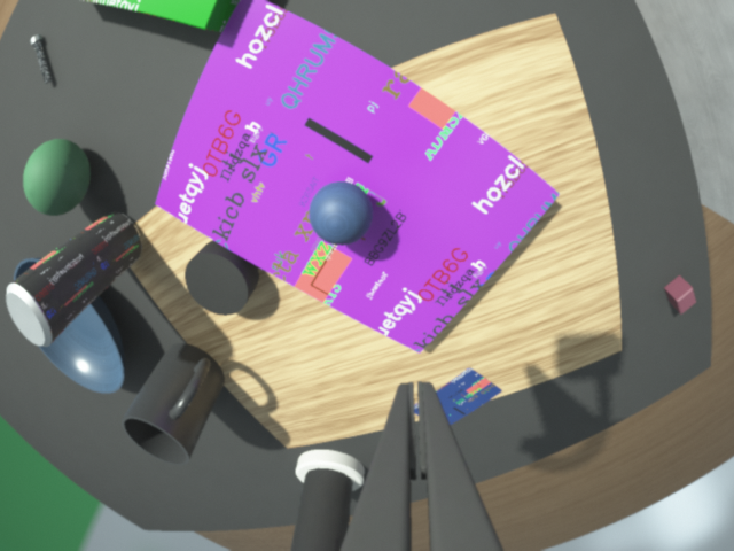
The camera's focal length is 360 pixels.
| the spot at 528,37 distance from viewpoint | 0.19 meters. |
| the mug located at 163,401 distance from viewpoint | 0.28 meters. |
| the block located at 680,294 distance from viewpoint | 0.24 meters. |
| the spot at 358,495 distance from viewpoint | 0.48 meters. |
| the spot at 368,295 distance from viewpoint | 0.27 meters. |
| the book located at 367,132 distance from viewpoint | 0.21 meters. |
